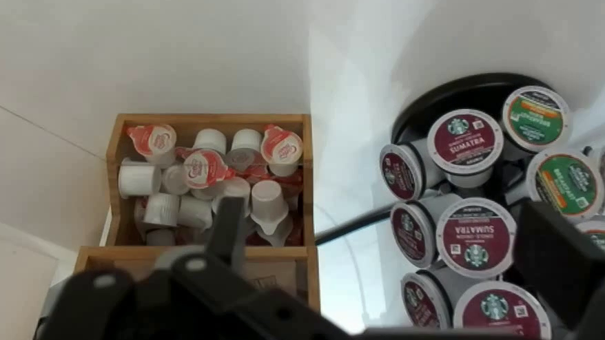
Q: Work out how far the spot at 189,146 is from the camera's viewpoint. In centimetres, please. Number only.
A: 44.3
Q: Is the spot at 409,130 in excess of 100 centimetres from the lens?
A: No.
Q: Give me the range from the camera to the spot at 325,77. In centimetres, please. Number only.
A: 40.2
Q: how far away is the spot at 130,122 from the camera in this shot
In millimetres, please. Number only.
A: 432
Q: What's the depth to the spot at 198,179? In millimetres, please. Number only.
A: 411
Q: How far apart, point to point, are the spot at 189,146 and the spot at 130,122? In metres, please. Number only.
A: 0.054
